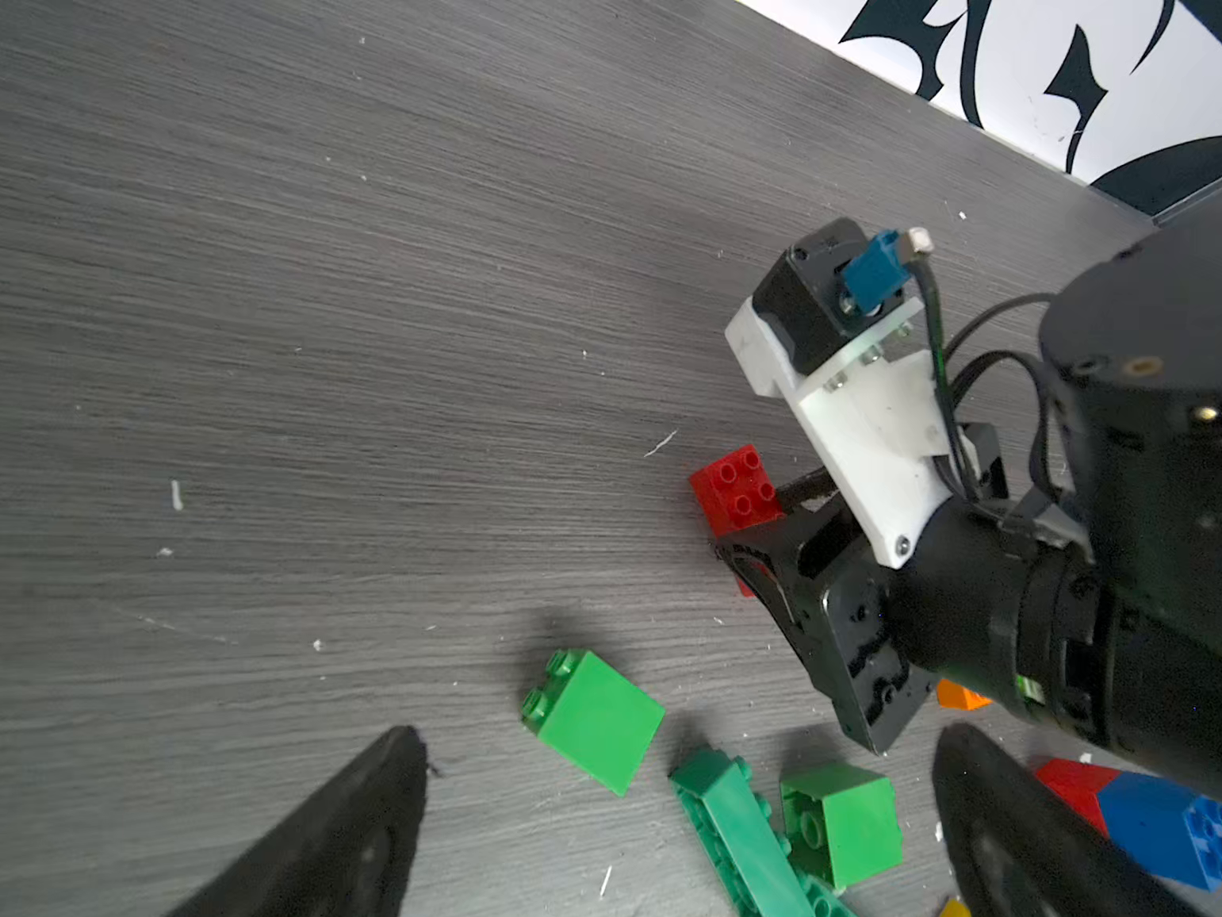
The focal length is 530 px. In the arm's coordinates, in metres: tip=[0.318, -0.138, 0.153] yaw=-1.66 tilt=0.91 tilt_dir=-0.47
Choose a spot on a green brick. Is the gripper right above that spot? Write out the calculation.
Green brick: pixel (594, 719)
Where the gripper would land: (533, 715)
Offset right in the image ~ 0.020 m
Offset up in the image ~ -0.001 m
Image right, in the arm's axes = (cos(yaw), sin(yaw)) = (cos(-1.66), sin(-1.66)) = (-0.089, -0.996)
Image up, in the arm's axes = (-sin(yaw), cos(yaw)) = (0.996, -0.089)
Move = offset right * image right + offset up * image up = 0.020 * (-0.089, -0.996) + (-0.001) * (0.996, -0.089) = (-0.003, -0.020) m
Goal = tip + move = (0.318, -0.138) + (-0.003, -0.020) = (0.315, -0.158) m
Distance to move = sqrt((-0.003)**2 + (-0.020)**2) = 0.02022 m
Lined up (within 0.02 m)? 0.02022 >= 0.02, so no
